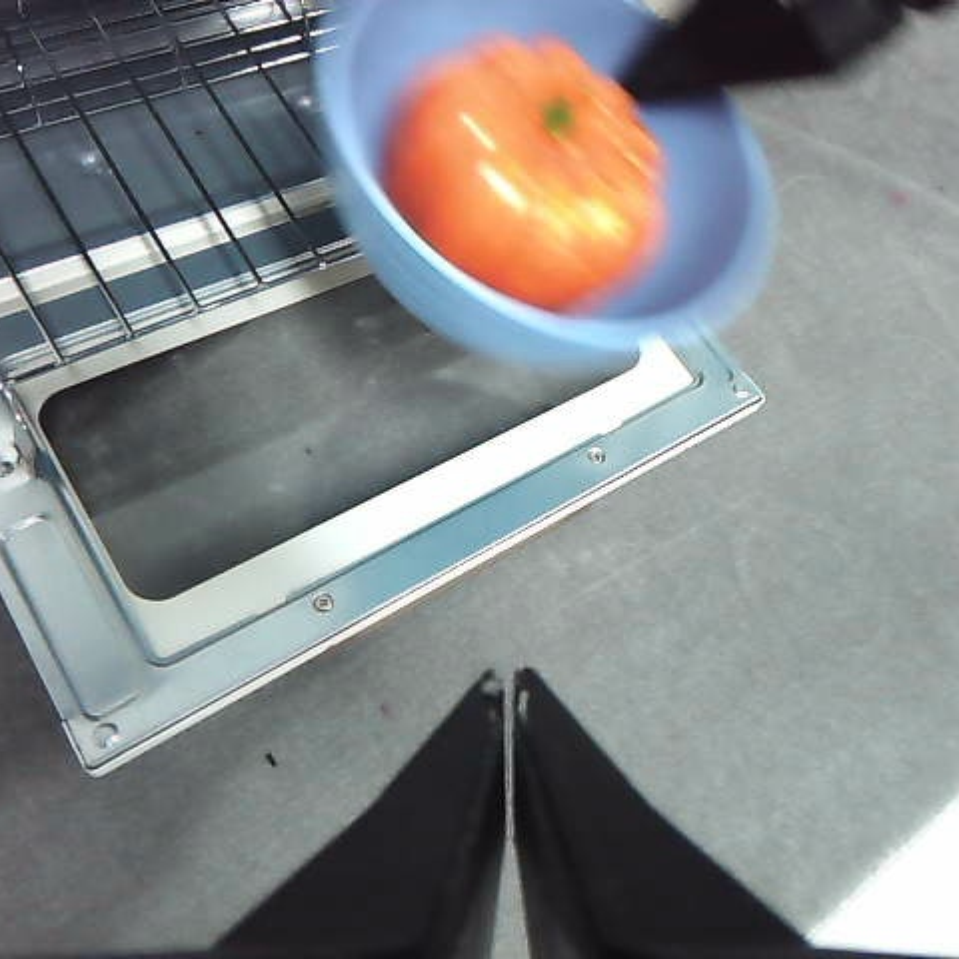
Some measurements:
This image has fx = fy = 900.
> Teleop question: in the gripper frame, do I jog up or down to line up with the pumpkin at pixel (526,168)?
up
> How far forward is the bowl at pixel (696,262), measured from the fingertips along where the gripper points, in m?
0.183
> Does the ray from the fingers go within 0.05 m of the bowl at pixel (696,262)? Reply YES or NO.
NO
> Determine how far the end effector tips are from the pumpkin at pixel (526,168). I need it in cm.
17.6
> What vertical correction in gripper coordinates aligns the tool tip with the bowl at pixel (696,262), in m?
up 0.036
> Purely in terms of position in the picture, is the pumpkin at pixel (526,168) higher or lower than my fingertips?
higher
